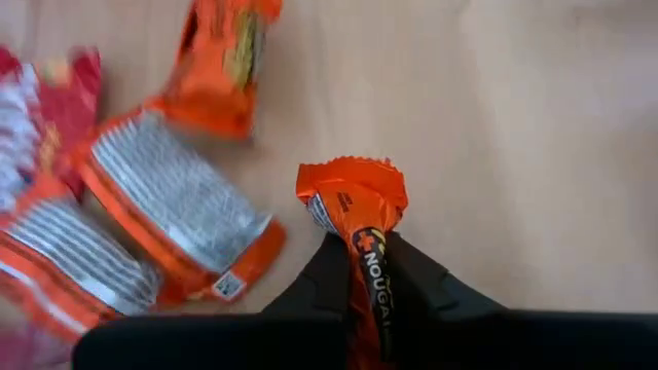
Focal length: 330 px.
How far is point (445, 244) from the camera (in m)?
0.12
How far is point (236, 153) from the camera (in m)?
0.13
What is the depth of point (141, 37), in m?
0.14
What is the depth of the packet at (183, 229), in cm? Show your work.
Actual size ≈ 7.2 cm
Endpoints: (88, 142), (246, 288)
Size in pixels = √((246 - 88)² + (288 - 142)²) = 215 px
Distance = focal length × actual size / size in pixels = 330 × 7.2 / 215 = 11.1 cm
